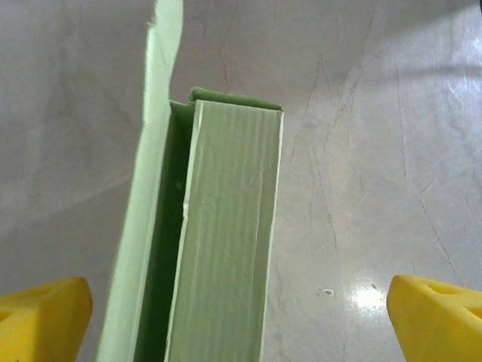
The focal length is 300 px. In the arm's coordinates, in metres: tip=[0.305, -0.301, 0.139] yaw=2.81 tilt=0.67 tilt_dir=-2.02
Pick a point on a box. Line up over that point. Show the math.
Box: pixel (227, 241)
Going straight down, the gripper lands at: (234, 285)
Error right in the image ≈ -0.003 m
Error up in the image ≈ 0.017 m
Image right, in the arm's axes = (cos(yaw), sin(yaw)) = (cos(2.81), sin(2.81)) = (-0.946, 0.326)
Image up, in the arm's axes = (-sin(yaw), cos(yaw)) = (-0.326, -0.946)
Move = error right * image right + error up * image up = -0.003 * (-0.946, 0.326) + 0.017 * (-0.326, -0.946) = (-0.003, -0.017) m
Goal = tip + move = (0.305, -0.301) + (-0.003, -0.017) = (0.302, -0.318) m
Length of the move = sqrt((-0.003)^2 + (-0.017)^2) = 0.017 m
Lined up before moving (within 0.02 m)? 0.017 < 0.02, so yes
